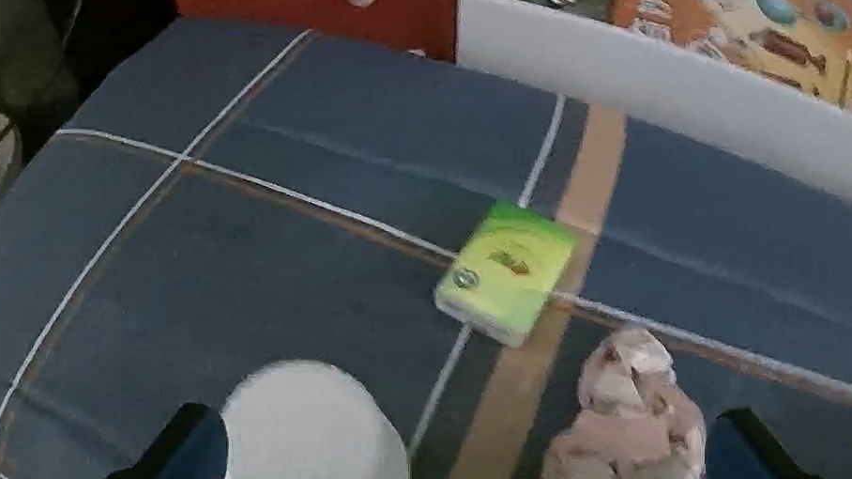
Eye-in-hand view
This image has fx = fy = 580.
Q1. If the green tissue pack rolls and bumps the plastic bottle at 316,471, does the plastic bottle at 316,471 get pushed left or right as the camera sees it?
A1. left

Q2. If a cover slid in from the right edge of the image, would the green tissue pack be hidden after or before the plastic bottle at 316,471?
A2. before

